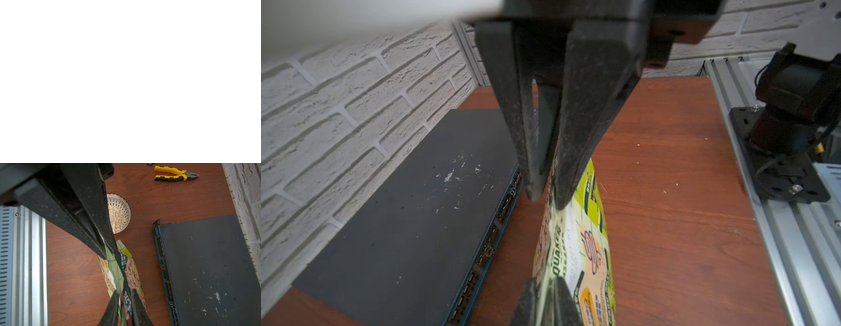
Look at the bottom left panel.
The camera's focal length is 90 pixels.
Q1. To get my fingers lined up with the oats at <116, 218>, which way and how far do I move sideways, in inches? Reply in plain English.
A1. The TCP must translate sideways to align with the oats at <116, 218>, by 1.2 in left.

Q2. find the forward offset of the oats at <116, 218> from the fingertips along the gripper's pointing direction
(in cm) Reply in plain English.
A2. The approach-axis offset between the TCP and the oats at <116, 218> is 22.1 cm.

